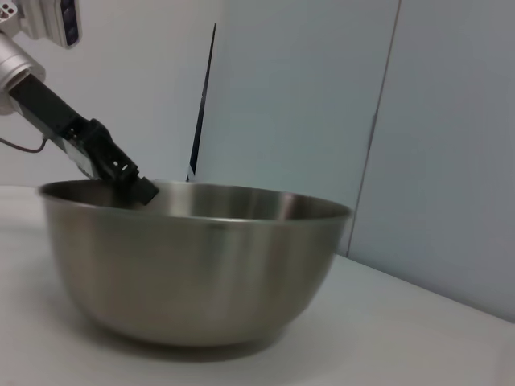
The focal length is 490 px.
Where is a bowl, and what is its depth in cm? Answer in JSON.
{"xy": [193, 273], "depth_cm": 27.7}
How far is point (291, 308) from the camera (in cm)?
32.2
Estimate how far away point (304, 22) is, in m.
0.773
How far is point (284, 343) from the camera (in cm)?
36.1
